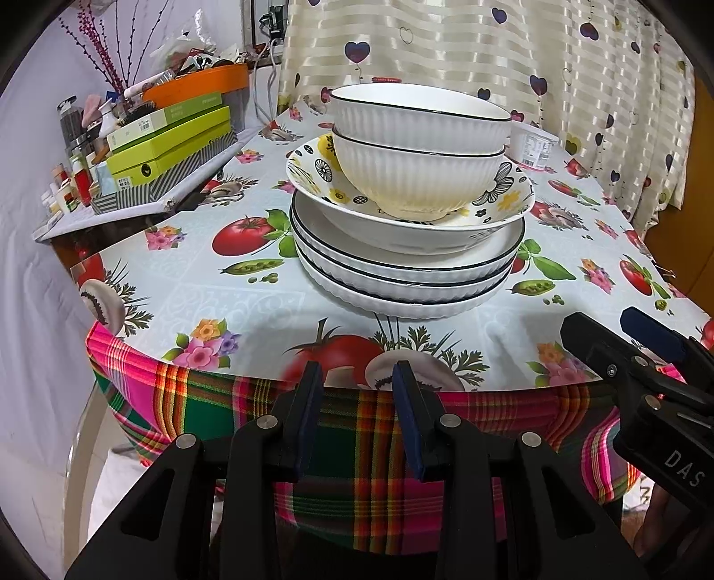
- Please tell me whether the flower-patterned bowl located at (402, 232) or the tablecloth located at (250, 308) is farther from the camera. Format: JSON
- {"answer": "tablecloth"}
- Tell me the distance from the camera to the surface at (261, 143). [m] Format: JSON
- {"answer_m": 0.461}
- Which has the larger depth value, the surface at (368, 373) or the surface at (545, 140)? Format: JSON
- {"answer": "surface at (545, 140)"}
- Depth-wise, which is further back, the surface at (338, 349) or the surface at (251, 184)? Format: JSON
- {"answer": "surface at (251, 184)"}
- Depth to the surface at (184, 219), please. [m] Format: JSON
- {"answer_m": 0.290}
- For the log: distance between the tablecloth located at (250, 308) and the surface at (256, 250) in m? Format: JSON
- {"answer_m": 0.070}
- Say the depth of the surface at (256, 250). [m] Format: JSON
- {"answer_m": 0.238}
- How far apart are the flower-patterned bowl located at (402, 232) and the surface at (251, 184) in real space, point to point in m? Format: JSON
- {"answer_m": 0.303}
